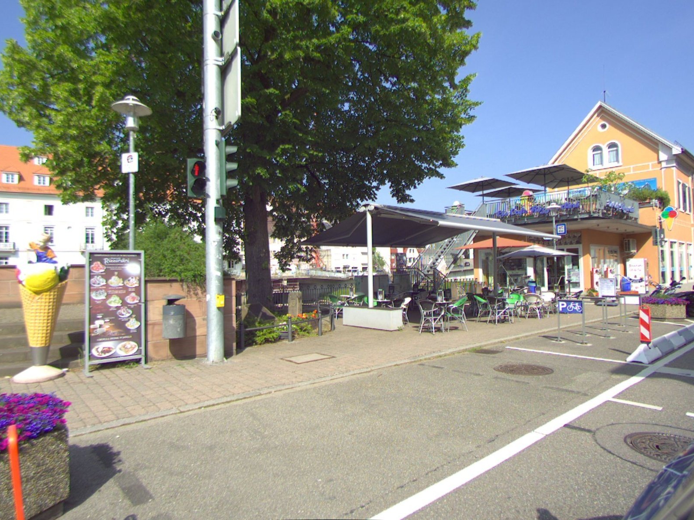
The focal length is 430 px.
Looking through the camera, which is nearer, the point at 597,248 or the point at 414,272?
the point at 414,272

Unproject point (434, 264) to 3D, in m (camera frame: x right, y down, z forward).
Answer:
(3.94, 0.21, 19.58)

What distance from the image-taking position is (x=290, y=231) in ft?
48.3

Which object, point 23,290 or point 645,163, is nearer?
point 23,290

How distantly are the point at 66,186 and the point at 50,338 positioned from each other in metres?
5.63

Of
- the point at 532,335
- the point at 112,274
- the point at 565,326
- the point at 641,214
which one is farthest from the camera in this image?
the point at 641,214

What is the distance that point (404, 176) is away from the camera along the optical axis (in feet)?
43.4

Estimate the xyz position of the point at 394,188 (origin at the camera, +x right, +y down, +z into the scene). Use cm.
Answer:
(153, -220, 1383)

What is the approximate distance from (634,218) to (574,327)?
15.4m

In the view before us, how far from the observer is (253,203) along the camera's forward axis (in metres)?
12.1

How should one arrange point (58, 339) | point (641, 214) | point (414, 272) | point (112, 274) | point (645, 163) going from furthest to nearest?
point (645, 163) > point (641, 214) > point (414, 272) > point (58, 339) > point (112, 274)

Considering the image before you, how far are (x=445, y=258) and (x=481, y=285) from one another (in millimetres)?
1995

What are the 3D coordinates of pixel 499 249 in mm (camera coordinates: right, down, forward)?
(7031, -468, 20275)

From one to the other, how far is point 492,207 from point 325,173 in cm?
1138

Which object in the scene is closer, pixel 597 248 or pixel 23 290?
pixel 23 290

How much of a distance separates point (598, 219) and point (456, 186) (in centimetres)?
837

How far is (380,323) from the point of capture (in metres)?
11.5

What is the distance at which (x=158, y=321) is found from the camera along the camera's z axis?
6762mm

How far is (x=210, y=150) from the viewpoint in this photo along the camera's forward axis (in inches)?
273

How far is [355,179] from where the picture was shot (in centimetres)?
1504

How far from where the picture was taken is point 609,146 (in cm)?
2968

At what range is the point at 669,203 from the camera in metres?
24.1

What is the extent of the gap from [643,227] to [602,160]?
9246mm
